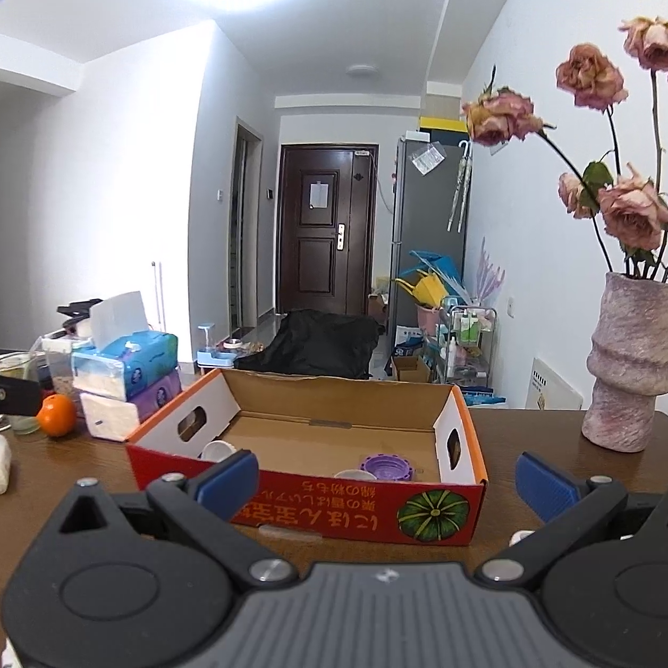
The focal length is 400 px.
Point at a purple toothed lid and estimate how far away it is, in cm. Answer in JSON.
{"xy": [388, 467], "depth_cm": 40.4}
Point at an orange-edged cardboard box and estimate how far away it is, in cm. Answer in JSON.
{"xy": [309, 429], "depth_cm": 51.3}
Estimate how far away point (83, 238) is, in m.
2.299
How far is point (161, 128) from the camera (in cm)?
210.2
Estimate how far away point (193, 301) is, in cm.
261.0
